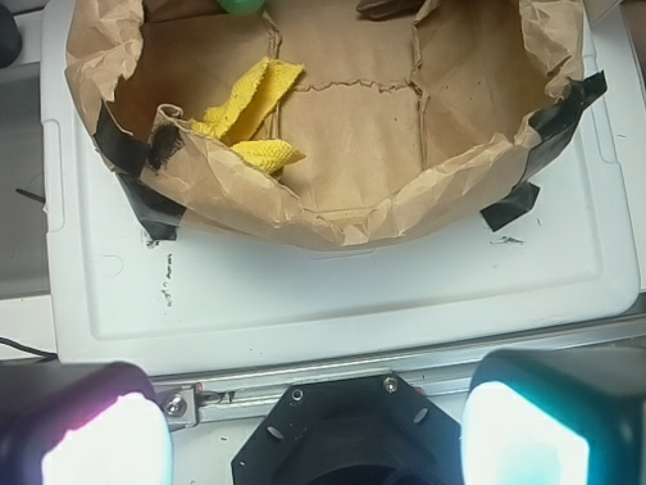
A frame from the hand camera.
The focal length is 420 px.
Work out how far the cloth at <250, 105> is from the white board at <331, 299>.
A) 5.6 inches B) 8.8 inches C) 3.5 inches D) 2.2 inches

A) 5.6 inches

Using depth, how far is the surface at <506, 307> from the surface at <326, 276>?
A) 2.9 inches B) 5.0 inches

B) 5.0 inches

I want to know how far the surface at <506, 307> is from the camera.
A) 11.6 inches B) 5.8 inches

A) 11.6 inches

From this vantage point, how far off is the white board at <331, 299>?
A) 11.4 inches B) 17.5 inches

A) 11.4 inches

